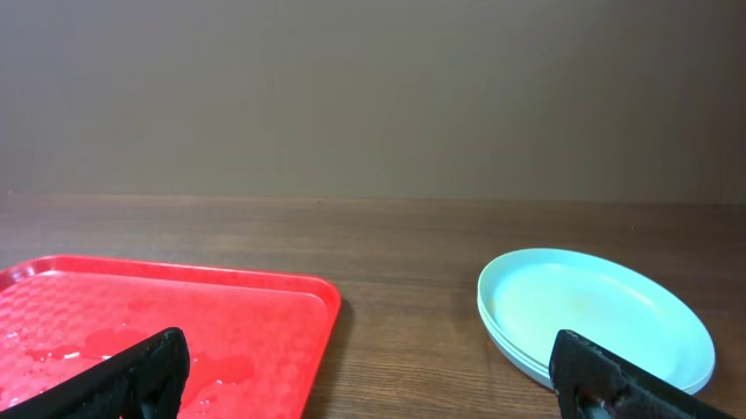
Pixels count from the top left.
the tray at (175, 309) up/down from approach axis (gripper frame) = Down: 18.2cm.
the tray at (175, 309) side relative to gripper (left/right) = Left.
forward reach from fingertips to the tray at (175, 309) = 23.3cm.
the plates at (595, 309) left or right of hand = Right.
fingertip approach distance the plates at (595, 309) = 21.6cm.
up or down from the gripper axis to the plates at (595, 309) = Down.
